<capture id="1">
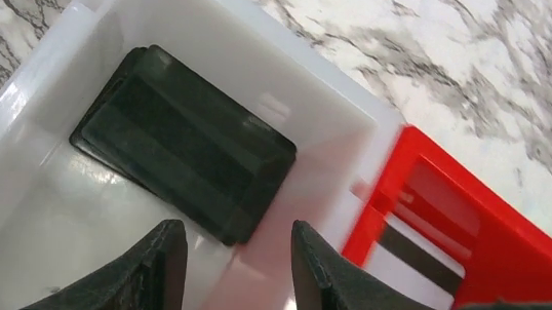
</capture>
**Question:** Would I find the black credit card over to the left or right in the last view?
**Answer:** left

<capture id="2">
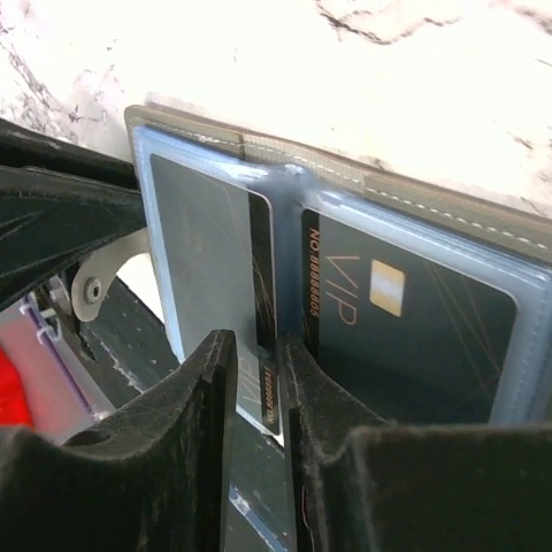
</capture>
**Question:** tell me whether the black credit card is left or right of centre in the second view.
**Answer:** right

